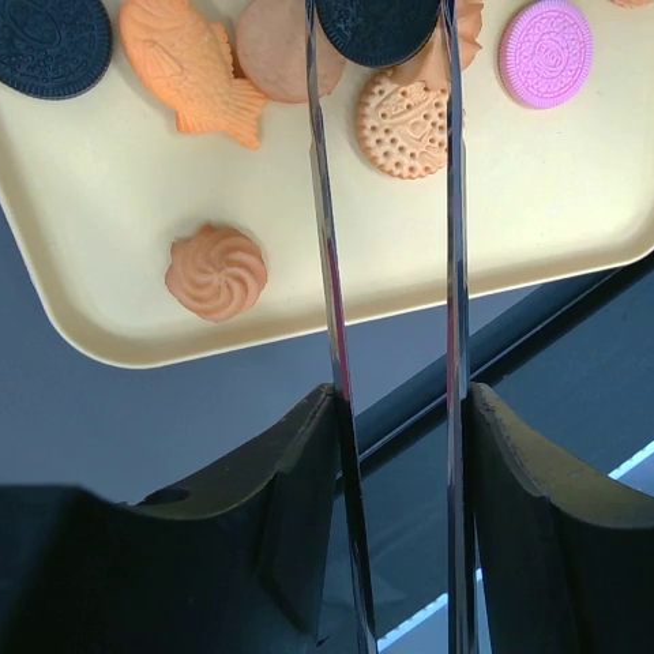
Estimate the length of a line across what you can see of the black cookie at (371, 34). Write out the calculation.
Real span: about 3.8 cm
Opposite edges: (326, 34), (431, 34)
Span in the image = 431 - 326 = 105 px
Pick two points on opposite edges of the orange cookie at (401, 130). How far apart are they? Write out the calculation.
Real span: about 3.7 cm
Opposite edges: (401, 177), (402, 86)
Span in the image = sqrt((402 - 401)^2 + (177 - 86)^2) = 91 px
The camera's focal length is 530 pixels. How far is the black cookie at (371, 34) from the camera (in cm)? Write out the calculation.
Distance from the camera = focal length * real span / span in the image = 530 * 3.8 / 105 = 19.2 cm
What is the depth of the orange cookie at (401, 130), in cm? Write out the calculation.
Distance from the camera = focal length * real span / span in the image = 530 * 3.7 / 91 = 21.5 cm
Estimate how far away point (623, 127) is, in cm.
26.8
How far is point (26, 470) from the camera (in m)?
0.248
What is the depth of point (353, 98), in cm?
22.6
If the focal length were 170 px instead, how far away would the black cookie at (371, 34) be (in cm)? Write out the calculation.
Distance from the camera = focal length * real span / span in the image = 170 * 3.8 / 105 = 6.2 cm
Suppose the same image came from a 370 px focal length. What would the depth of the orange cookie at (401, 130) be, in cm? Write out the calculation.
Distance from the camera = focal length * real span / span in the image = 370 * 3.7 / 91 = 15.0 cm
